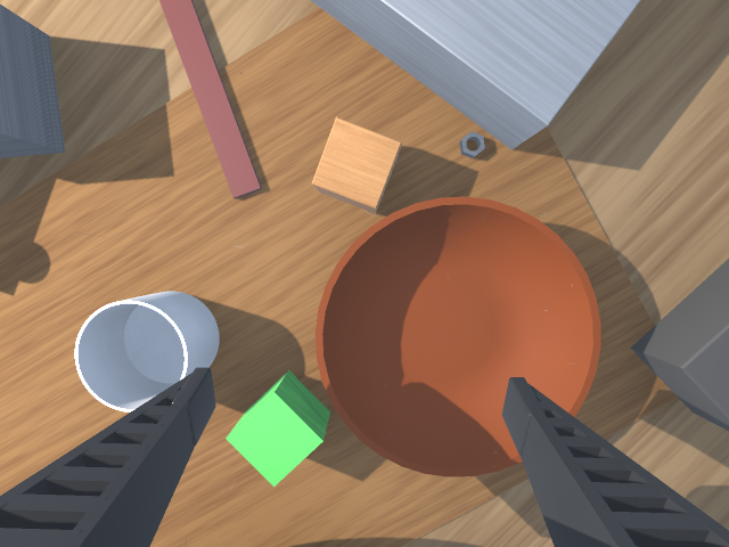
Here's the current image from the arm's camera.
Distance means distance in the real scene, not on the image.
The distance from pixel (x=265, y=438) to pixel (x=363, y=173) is 0.115 m.
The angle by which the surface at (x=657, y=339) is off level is 90 deg.
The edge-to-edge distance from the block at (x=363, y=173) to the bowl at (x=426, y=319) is 0.005 m.
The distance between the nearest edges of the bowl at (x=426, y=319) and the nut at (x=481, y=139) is 0.030 m.
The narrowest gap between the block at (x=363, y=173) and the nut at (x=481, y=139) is 0.029 m.
